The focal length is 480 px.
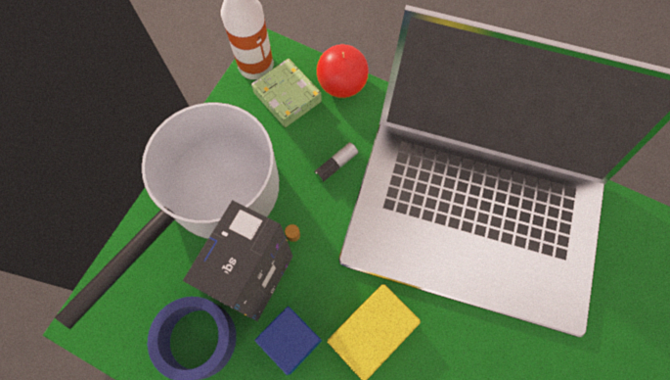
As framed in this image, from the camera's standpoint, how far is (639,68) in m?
0.536

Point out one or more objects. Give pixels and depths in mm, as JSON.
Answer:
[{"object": "bottle", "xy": [245, 28], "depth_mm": 662}, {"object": "pot", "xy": [193, 184], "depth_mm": 711}, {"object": "box", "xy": [287, 92], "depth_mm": 738}]

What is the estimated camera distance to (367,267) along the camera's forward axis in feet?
2.169

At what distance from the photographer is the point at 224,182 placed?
712 mm

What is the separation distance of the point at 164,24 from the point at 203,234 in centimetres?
155.8

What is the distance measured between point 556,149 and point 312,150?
350mm

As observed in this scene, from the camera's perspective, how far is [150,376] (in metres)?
0.625

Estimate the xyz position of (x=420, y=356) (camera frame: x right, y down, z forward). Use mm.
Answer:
(112, 219, 633)

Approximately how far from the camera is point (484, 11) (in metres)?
1.968

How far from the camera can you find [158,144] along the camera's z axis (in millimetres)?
656

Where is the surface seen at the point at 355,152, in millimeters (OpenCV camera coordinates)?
(30, -56, 716)

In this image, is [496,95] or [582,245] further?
[582,245]

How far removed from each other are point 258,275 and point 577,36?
1884 mm

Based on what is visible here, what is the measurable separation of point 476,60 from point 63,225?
994 millimetres

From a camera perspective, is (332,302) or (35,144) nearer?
(332,302)

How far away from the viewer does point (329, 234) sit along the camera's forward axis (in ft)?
2.262

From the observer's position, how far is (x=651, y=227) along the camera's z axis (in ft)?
2.274

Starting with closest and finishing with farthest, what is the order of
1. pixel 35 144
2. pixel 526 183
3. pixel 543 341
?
pixel 543 341
pixel 526 183
pixel 35 144
